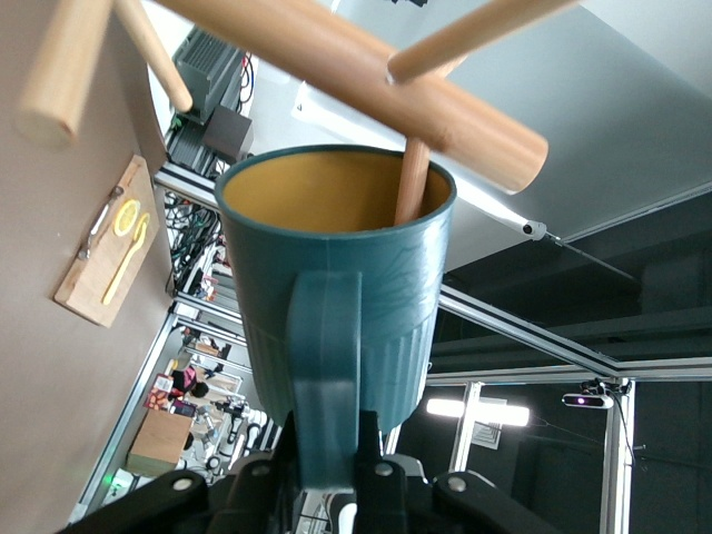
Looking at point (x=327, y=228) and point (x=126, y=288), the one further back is point (x=126, y=288).
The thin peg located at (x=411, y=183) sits 0.161 metres from the camera.
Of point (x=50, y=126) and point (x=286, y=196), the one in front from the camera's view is point (x=50, y=126).
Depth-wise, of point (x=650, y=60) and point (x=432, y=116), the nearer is point (x=432, y=116).
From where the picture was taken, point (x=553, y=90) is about 2.626 metres away.
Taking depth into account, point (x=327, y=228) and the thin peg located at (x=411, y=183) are 0.043 metres apart.
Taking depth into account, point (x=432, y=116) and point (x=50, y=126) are 0.108 metres apart.
